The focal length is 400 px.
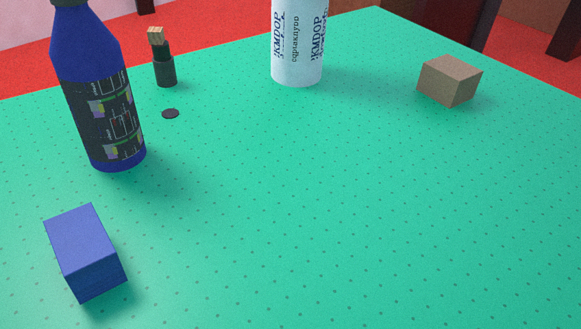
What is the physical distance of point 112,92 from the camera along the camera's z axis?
376mm

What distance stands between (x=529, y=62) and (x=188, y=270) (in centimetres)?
278.2

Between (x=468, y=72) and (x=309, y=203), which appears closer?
(x=309, y=203)

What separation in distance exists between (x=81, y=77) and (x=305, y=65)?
11.62 inches

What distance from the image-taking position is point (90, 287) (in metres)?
0.31

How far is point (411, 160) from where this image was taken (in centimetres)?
46.6

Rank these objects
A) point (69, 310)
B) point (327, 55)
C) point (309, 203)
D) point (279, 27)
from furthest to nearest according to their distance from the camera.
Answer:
point (327, 55) > point (279, 27) > point (309, 203) > point (69, 310)

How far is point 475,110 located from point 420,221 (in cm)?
24.0

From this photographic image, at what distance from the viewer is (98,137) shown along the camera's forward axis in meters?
0.40

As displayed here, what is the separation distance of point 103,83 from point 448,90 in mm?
423

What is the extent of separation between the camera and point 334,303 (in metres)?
0.33

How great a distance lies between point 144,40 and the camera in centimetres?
251.5

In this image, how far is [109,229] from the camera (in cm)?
37.4

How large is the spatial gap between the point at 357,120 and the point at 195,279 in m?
0.29

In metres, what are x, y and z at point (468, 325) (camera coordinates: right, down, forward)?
(0.141, 0.127, 0.318)

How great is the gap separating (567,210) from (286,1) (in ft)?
1.29

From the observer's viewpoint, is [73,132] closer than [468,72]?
Yes

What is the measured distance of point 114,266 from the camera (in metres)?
0.32

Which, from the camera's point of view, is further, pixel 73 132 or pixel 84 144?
pixel 73 132

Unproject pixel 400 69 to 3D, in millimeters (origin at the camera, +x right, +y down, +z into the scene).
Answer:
(173, -149, 632)

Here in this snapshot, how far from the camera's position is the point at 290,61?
1.812 ft

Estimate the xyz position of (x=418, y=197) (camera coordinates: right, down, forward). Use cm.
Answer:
(13.5, 3.4, 42.2)

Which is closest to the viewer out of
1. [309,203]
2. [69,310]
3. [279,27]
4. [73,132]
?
[69,310]
